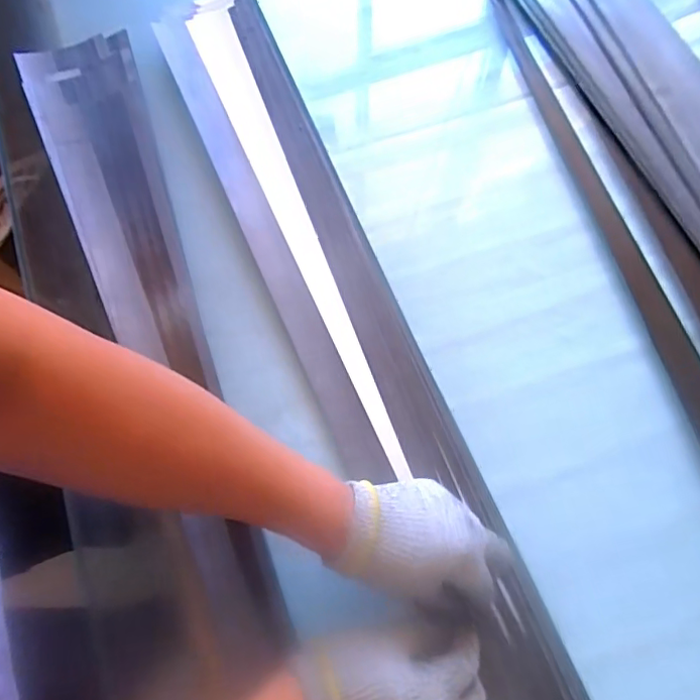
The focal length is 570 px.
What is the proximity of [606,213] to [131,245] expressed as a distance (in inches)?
18.58

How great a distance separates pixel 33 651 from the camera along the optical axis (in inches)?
26.17

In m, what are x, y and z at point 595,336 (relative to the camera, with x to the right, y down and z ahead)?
(0.230, -0.012, 0.532)

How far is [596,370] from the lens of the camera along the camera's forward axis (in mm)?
515

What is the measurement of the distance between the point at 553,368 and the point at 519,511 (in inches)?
5.28

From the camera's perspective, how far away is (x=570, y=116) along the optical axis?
0.615m

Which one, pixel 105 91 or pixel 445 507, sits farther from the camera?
pixel 105 91

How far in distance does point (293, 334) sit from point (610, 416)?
29.2cm

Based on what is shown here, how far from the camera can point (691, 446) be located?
489 millimetres

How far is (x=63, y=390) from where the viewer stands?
0.274 m

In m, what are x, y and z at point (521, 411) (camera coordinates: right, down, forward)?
(0.153, 0.055, 0.505)

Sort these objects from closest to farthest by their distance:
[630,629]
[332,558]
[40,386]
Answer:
[40,386]
[332,558]
[630,629]

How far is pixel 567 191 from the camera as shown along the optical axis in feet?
1.948

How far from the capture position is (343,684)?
1.154 feet

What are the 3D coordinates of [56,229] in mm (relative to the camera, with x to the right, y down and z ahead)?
(-654, -267, 1280)

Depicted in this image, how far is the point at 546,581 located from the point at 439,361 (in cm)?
20.5

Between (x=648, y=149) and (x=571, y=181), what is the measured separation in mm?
81

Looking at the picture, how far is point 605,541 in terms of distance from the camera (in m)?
0.461

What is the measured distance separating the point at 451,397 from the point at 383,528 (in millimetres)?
171

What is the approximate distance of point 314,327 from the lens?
51.8cm

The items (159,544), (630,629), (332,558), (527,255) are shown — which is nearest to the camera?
(332,558)

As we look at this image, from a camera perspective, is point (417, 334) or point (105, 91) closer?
point (417, 334)

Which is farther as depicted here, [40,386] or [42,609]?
[42,609]
